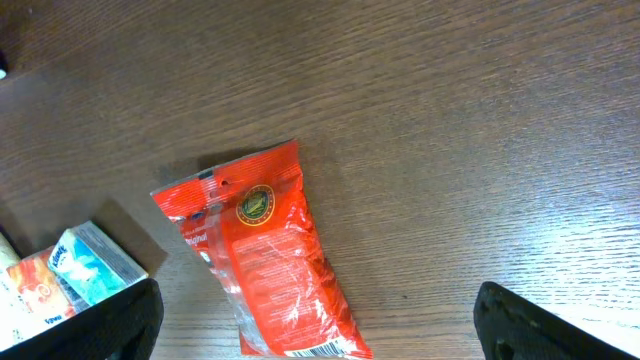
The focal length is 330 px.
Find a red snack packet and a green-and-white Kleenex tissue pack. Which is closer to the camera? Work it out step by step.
Red snack packet: pixel (236, 208), depth ≈ 21.6 cm
Green-and-white Kleenex tissue pack: pixel (90, 261), depth ≈ 27.2 cm
Compare the depths: 21.6 < 27.2
Answer: red snack packet
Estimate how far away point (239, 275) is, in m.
0.213
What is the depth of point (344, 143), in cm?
21.1
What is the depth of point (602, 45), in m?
0.162
